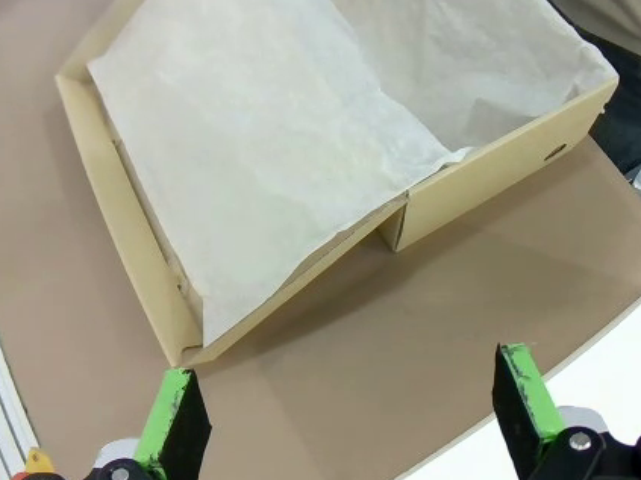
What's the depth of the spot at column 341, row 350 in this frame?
The distance between the camera and the spot at column 341, row 350 comes out to 43 cm.
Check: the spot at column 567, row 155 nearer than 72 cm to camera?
yes
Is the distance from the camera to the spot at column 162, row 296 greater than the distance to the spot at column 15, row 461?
no
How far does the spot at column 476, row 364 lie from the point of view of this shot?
The distance between the lens and the spot at column 476, row 364 is 41 cm.
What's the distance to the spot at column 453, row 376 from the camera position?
From where the picture was taken, the spot at column 453, row 376 is about 41 cm away.
